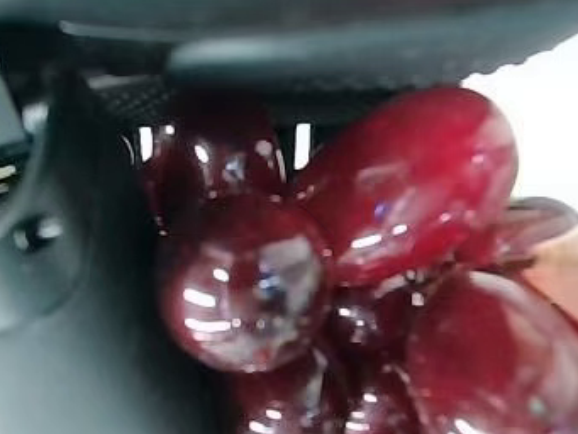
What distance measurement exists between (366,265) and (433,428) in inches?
0.91

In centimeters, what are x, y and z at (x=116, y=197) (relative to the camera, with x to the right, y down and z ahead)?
(-2.0, -0.2, 5.8)

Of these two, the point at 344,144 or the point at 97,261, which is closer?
the point at 97,261

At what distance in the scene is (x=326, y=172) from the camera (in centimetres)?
7.5

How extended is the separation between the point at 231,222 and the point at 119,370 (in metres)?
0.023

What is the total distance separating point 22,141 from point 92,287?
17 mm

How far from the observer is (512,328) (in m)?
0.074

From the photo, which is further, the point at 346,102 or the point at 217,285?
the point at 346,102

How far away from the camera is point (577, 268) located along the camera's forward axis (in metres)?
0.089

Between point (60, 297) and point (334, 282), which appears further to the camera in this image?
point (334, 282)

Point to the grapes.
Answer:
(385, 350)

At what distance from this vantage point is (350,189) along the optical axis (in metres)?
0.074

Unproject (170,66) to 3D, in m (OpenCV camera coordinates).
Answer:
(-0.014, -0.018, 0.062)

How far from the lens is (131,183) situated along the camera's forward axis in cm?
6.2

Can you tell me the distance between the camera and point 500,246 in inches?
3.88

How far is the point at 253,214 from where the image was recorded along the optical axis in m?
0.062

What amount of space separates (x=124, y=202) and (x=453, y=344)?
4.8cm

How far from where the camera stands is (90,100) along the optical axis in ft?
0.192
